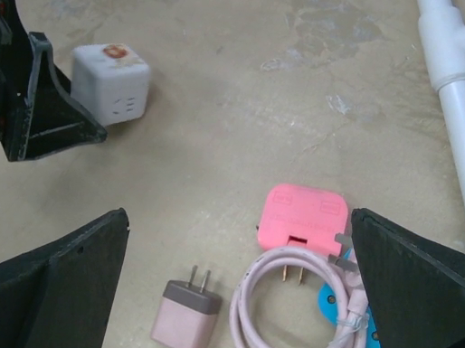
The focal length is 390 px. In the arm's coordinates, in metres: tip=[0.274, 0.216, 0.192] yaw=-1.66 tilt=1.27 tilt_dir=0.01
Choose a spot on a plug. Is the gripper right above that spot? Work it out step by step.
Plug: pixel (303, 220)
Going straight down, the gripper lands at: (307, 265)
Error right in the image ~ -0.001 m
Error up in the image ~ 0.035 m
Image right, in the arm's axes = (cos(yaw), sin(yaw)) = (cos(-1.66), sin(-1.66)) = (-0.089, -0.996)
Image up, in the arm's axes = (-sin(yaw), cos(yaw)) = (0.996, -0.089)
Move = error right * image right + error up * image up = -0.001 * (-0.089, -0.996) + 0.035 * (0.996, -0.089) = (0.035, -0.002) m
Target = tip + move = (0.274, 0.216) + (0.035, -0.002) = (0.309, 0.214) m
Distance to move = sqrt(0.035**2 + (-0.002)**2) = 0.035 m
Lined up (within 0.02 m)? 0.035 >= 0.02, so no
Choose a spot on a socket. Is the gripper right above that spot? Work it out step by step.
Socket: pixel (111, 83)
Going straight down, the gripper lands at: (307, 265)
Error right in the image ~ -0.152 m
Error up in the image ~ 0.153 m
Image right, in the arm's axes = (cos(yaw), sin(yaw)) = (cos(-1.66), sin(-1.66)) = (-0.089, -0.996)
Image up, in the arm's axes = (-sin(yaw), cos(yaw)) = (0.996, -0.089)
Move = error right * image right + error up * image up = -0.152 * (-0.089, -0.996) + 0.153 * (0.996, -0.089) = (0.166, 0.138) m
Target = tip + move = (0.274, 0.216) + (0.166, 0.138) = (0.440, 0.354) m
Distance to move = sqrt(0.166**2 + 0.138**2) = 0.216 m
Lined up (within 0.02 m)? 0.216 >= 0.02, so no
